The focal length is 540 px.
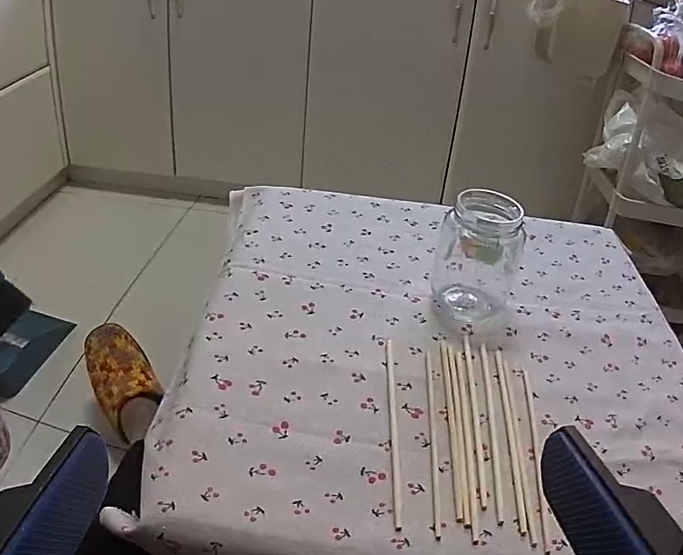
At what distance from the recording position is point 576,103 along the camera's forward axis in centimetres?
115.7

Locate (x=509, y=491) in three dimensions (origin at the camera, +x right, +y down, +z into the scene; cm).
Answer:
(13.0, 16.3, 37.8)

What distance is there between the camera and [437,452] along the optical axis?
404 millimetres

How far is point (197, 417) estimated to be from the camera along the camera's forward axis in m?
0.405

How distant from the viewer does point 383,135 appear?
4.351 ft

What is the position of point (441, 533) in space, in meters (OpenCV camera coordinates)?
(0.071, 0.179, 0.344)

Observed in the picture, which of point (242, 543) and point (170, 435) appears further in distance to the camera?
point (170, 435)

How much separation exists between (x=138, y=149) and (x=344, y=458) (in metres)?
1.314

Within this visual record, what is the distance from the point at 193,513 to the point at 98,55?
1347 millimetres

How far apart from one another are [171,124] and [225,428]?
3.901 feet

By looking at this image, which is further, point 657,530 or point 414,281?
point 414,281

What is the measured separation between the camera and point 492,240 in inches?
19.13

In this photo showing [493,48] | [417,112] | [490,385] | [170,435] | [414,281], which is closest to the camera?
[170,435]

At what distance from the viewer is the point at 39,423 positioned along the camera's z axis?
0.859m

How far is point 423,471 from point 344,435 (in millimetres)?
68

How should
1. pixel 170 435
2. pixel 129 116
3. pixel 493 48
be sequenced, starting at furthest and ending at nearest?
pixel 129 116, pixel 493 48, pixel 170 435

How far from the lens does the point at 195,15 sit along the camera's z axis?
3.930 feet

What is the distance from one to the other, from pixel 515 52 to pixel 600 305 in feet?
2.574

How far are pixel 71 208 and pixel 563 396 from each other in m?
1.434

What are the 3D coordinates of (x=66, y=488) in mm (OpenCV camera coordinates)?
(-53, 41, 89)

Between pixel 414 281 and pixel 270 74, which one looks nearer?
pixel 414 281

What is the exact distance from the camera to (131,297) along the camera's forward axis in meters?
1.174

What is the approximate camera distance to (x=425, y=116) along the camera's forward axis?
4.179 ft
